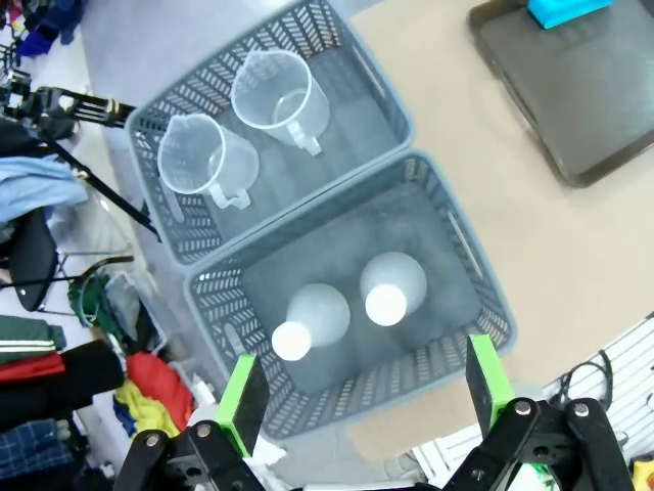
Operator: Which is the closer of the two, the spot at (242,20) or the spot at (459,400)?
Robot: The spot at (459,400)
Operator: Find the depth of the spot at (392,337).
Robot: ~48 centimetres
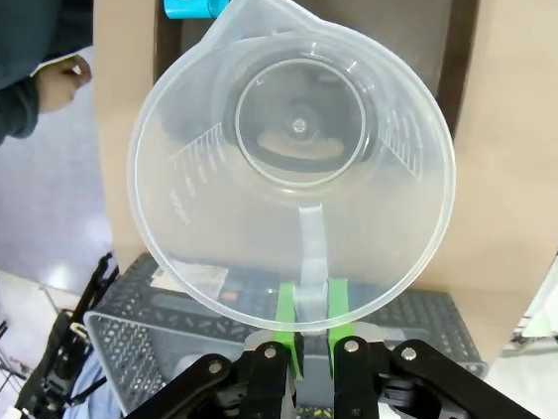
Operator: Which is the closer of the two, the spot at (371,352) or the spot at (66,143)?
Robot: The spot at (371,352)
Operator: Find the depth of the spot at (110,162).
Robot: ~39 centimetres
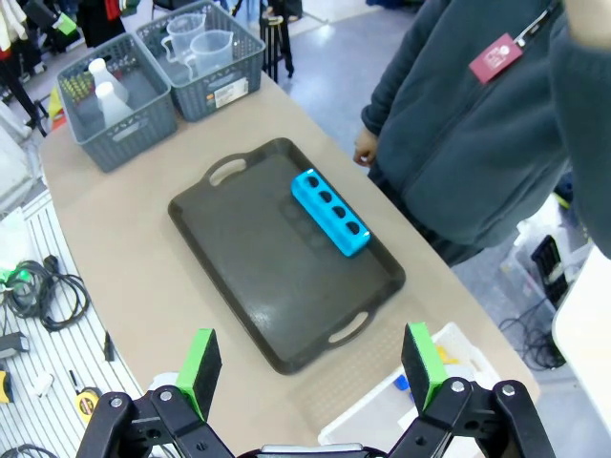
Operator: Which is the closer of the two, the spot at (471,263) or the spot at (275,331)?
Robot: The spot at (275,331)
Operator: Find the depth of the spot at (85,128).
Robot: ~71 centimetres
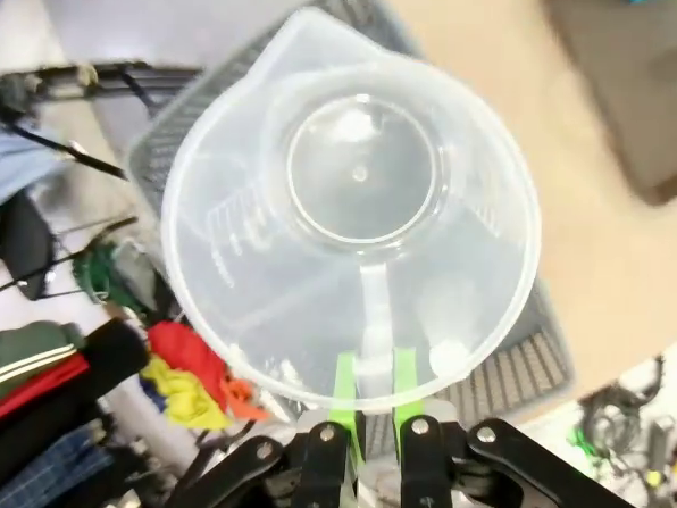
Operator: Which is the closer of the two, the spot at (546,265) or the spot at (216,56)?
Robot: The spot at (546,265)
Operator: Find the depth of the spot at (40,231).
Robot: ~127 centimetres
